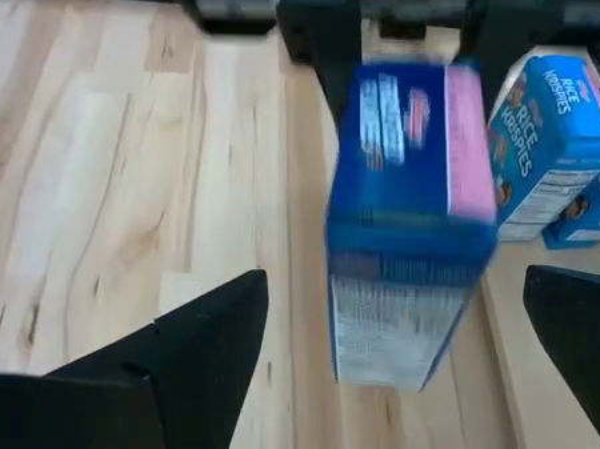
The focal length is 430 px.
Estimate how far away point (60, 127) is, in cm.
37.8
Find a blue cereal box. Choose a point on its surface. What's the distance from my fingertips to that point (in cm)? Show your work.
Where the fingertips would meet: pixel (395, 288), depth: about 11.0 cm
Blue cereal box: pixel (412, 208), depth: about 10.0 cm
Ahead = object depth - fingertip depth = 10.0 - 11.0 = -1.0 cm
Right of the fingertips: about 0.3 cm
Down from the fingertips: about -2.0 cm
Straight-line distance = sqrt(ahead^2 + right^2 + down^2) = sqrt((-1.0)^2 + 0.3^2 + (-2.0)^2) = 2.3 cm
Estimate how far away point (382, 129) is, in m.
0.12
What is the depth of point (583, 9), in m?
0.17
